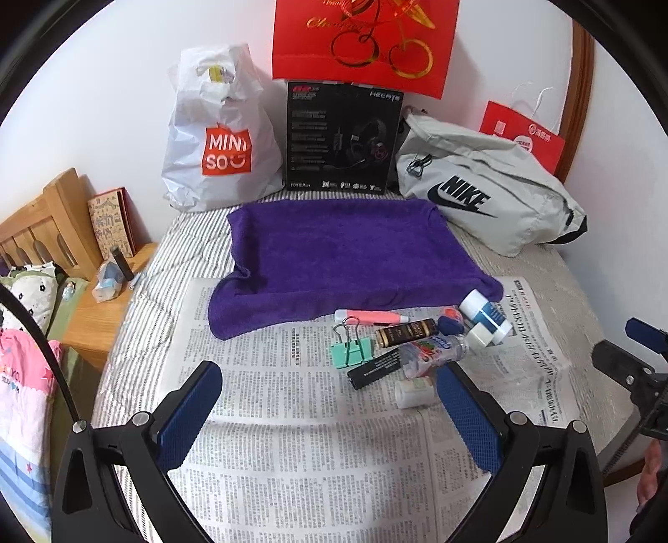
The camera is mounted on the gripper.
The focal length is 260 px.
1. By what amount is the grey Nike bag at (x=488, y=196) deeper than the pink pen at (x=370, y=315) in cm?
7.9 cm
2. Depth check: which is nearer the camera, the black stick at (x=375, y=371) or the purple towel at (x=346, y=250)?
the black stick
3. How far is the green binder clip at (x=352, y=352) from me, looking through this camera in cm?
26.4 cm
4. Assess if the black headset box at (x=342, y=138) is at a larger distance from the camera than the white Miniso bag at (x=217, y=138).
yes
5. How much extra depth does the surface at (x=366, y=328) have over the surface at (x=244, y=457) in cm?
11.5 cm
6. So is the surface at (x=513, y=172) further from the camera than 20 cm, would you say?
yes
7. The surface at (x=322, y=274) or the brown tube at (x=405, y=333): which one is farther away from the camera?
the surface at (x=322, y=274)
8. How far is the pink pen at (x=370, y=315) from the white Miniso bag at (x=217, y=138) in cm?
35.9 cm
